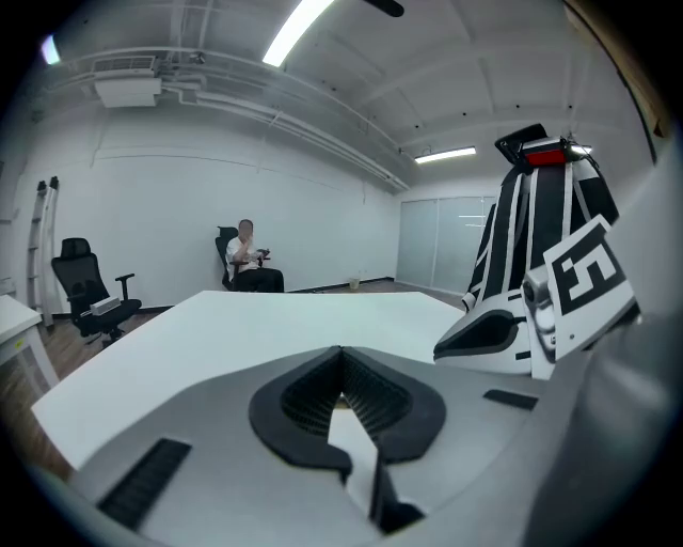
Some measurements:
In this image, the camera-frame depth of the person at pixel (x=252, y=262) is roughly 6.2 feet.
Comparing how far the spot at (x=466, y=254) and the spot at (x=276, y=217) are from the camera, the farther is the spot at (x=466, y=254).
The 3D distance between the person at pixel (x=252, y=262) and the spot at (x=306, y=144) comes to 7.6 feet.
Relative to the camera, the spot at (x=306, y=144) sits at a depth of 8.0 feet.
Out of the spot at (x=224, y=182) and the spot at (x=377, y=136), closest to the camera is the spot at (x=224, y=182).
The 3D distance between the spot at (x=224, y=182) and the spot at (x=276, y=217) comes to 3.1 feet.
